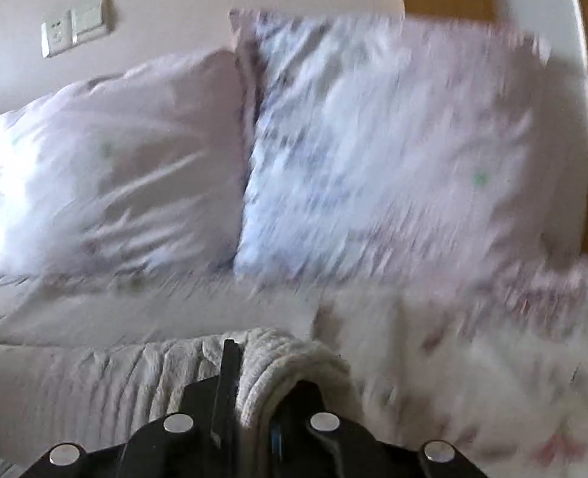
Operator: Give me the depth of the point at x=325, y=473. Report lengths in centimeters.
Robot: The camera is 6.5 cm from the point at x=325, y=473.
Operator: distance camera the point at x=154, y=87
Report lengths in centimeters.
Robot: The point at x=154, y=87 sits about 44.9 cm away.
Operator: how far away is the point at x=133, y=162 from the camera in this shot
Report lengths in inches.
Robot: Approximately 18.0 in.
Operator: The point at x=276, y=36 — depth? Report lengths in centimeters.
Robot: Somewhere near 47.9 cm.
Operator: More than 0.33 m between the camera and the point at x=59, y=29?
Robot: Yes
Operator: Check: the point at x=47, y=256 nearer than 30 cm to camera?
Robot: No
